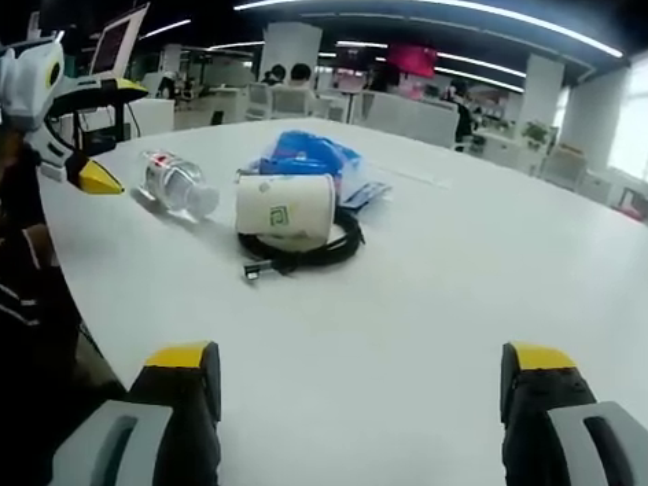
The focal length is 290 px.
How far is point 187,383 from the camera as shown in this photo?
76 millimetres

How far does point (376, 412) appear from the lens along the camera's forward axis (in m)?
0.147

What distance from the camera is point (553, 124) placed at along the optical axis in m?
3.383

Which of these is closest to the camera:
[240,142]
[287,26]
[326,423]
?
[326,423]

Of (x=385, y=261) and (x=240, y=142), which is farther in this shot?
(x=240, y=142)

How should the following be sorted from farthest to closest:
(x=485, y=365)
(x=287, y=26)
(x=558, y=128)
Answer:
1. (x=287, y=26)
2. (x=558, y=128)
3. (x=485, y=365)

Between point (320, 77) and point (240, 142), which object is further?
point (320, 77)

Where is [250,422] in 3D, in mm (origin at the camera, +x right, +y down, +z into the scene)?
(-42, 99, 133)

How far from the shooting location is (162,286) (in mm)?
214

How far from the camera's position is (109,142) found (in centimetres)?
54.7

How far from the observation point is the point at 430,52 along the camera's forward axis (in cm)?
397.2

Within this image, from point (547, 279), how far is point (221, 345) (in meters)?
0.371

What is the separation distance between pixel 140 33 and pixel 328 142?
21.619 ft

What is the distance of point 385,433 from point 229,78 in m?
5.839

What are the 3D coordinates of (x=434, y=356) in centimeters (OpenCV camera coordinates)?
(7.8, 8.4, 18.8)

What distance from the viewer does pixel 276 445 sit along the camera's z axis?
123mm

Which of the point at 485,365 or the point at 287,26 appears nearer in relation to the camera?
the point at 485,365

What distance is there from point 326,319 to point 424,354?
78 millimetres

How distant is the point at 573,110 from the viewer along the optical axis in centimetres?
292.5

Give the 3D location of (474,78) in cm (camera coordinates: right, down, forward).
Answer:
(264.4, -288.3, 399.2)

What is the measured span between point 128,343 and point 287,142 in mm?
366

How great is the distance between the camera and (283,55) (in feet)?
14.596

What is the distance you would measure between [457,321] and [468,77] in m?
5.408
